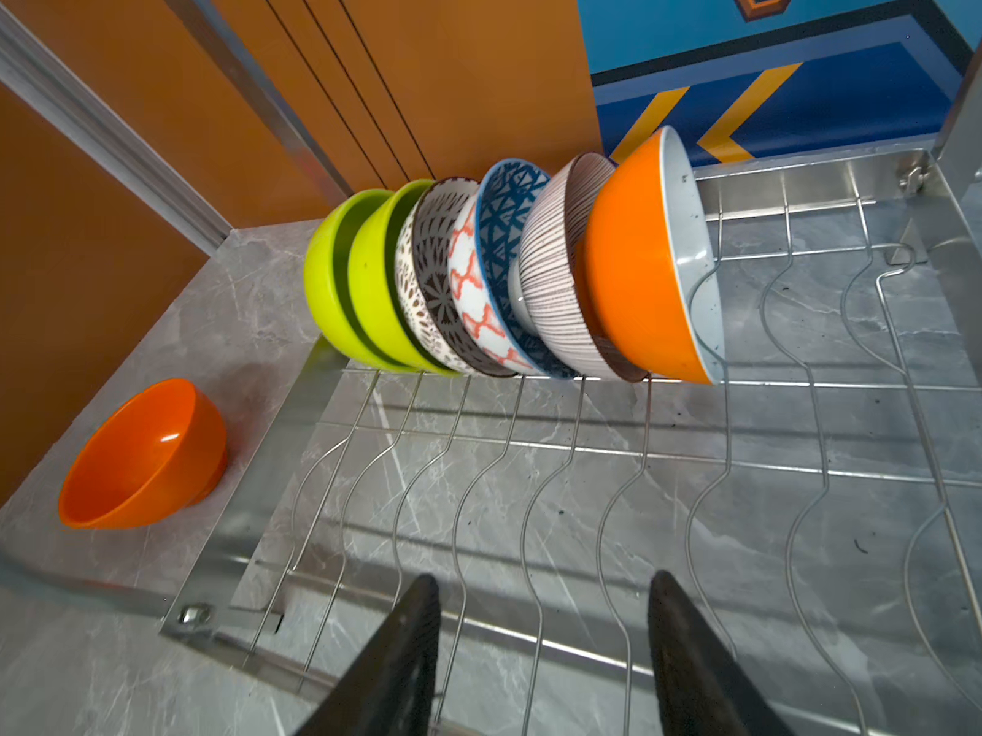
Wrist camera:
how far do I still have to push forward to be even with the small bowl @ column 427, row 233 15.2 cm
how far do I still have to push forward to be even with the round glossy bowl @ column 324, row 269 16.2 cm
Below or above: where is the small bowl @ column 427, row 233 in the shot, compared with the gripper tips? above
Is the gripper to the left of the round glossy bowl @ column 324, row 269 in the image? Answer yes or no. no
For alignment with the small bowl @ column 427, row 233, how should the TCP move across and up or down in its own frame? 6.1 cm left / 4.7 cm up
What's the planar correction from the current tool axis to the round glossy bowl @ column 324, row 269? 12.3 cm left / 2.7 cm up
